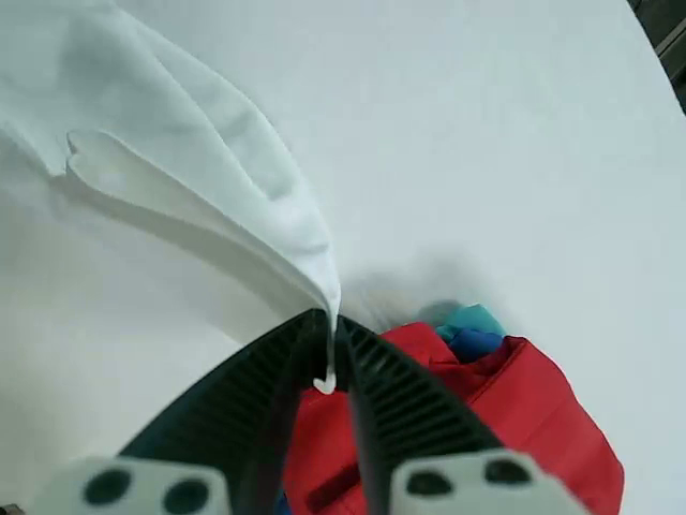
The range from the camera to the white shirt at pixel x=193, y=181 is 0.23 metres.
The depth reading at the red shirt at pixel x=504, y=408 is 0.24 metres.
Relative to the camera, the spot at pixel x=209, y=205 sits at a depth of 0.24 metres.
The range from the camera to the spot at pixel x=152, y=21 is 0.25 metres.
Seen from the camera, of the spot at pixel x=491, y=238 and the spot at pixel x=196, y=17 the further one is the spot at pixel x=491, y=238.
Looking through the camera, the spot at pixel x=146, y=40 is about 0.24 metres away.
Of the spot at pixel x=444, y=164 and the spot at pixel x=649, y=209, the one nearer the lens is the spot at pixel x=444, y=164.
